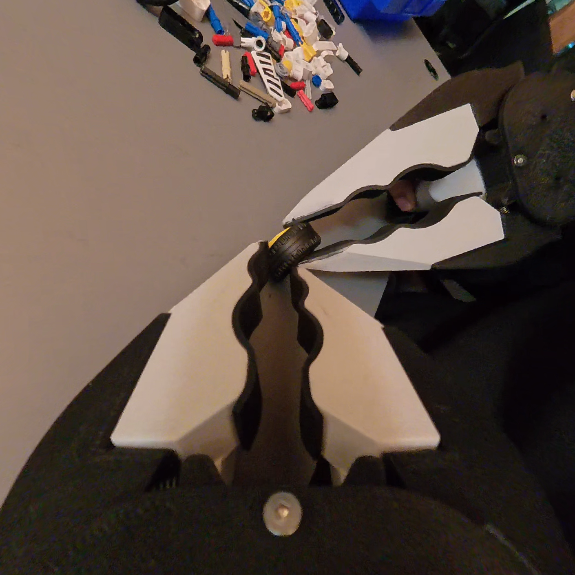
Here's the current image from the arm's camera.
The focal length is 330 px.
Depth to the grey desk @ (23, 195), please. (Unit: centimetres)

11.4 cm

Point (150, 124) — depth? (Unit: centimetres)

15.5 cm

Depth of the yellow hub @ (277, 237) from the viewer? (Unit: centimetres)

14.9 cm

